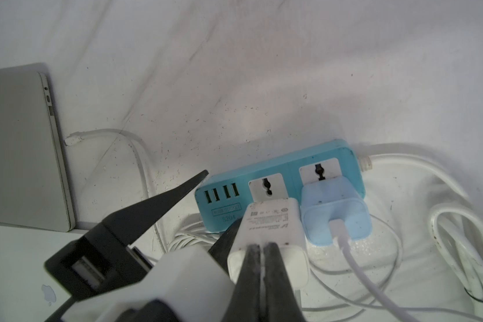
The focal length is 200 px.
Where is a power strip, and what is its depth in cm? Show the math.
Position in the image: (275, 178)
Opposite edges: (197, 205), (358, 166)
Size in the image = sqrt((358 - 197)**2 + (205 - 166)**2) = 166 px
True size ~ 15.4 cm
Depth = focal length * true size / size in the image = 200 * 15.4 / 166 = 18.6 cm
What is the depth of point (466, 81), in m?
0.158
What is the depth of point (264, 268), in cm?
7.8
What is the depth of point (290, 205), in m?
0.145
